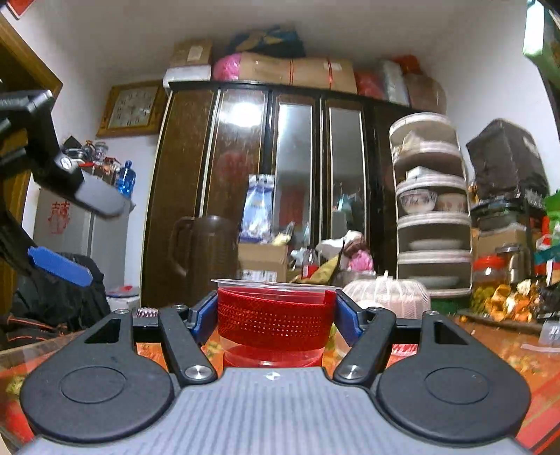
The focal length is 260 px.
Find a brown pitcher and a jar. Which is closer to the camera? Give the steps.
Brown pitcher: pixel (210, 254), depth ~ 67.2 cm
Jar: pixel (489, 269), depth ~ 43.4 cm
Compare the depths: 43.4 < 67.2
Closer to the camera: jar
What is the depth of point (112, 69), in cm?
169.1
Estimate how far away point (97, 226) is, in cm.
127.8
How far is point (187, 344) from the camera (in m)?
0.068
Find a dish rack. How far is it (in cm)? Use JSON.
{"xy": [434, 242], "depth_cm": 60.1}
